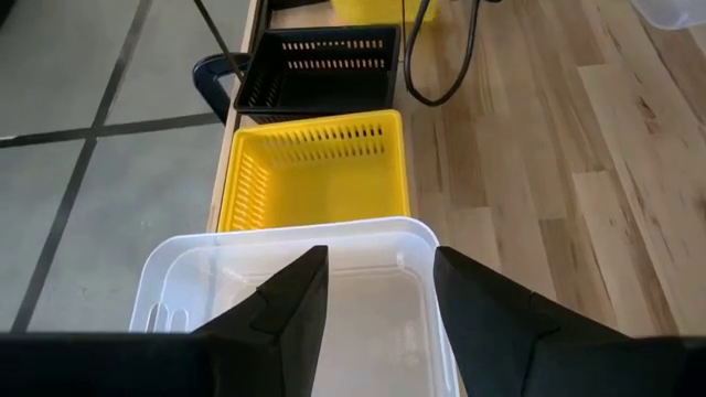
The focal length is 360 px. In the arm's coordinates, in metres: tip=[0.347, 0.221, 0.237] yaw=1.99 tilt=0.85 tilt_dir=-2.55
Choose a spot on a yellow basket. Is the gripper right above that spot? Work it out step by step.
Yellow basket: at (317, 172)
Going straight down, the gripper lands at: (421, 342)
Offset right in the image: about -0.094 m
Offset up in the image: about 0.171 m
Image right, in the arm's axes = (cos(yaw), sin(yaw)) = (cos(1.99), sin(1.99)) = (-0.407, 0.913)
Image up, in the arm's axes = (-sin(yaw), cos(yaw)) = (-0.913, -0.407)
Move = offset right * image right + offset up * image up = -0.094 * (-0.407, 0.913) + 0.171 * (-0.913, -0.407) = (-0.118, -0.155) m
Target = tip + move = (0.347, 0.221) + (-0.118, -0.155) = (0.229, 0.066) m
Distance to move = sqrt((-0.118)^2 + (-0.155)^2) = 0.195 m
Lined up (within 0.02 m)? 0.195 >= 0.02, so no
